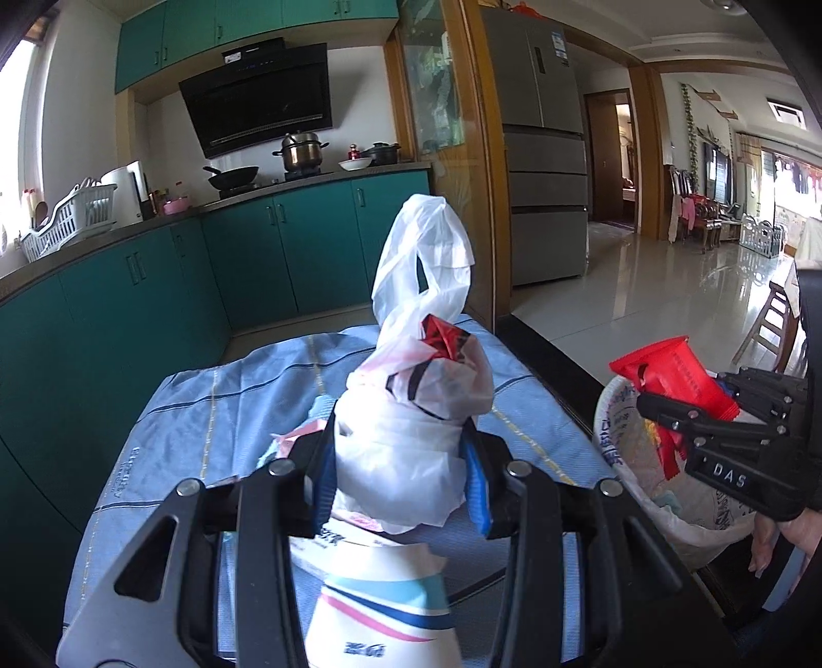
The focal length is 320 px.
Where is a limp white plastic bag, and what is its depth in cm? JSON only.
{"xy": [406, 404], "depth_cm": 9.2}
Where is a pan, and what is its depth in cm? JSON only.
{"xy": [229, 179], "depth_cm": 144.5}
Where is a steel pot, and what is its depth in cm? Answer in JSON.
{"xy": [301, 151], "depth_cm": 153.5}
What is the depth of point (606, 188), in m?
3.711
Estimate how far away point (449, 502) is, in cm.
9.0
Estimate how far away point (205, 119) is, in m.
1.335
